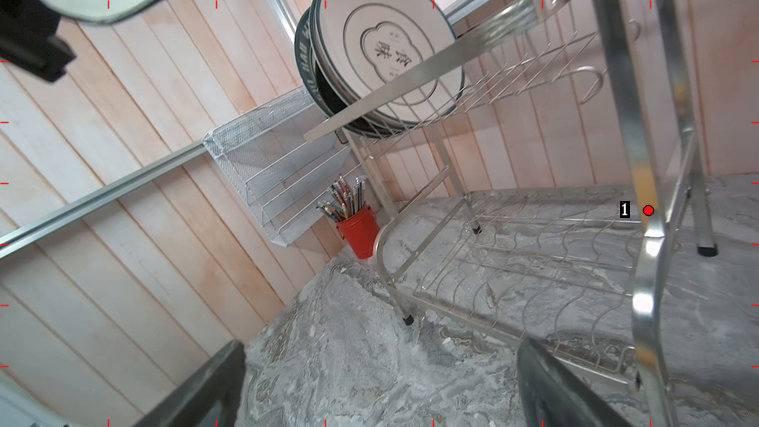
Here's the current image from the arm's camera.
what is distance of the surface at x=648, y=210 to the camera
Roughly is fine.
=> 20 cm
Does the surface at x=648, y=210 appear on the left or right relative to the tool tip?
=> right
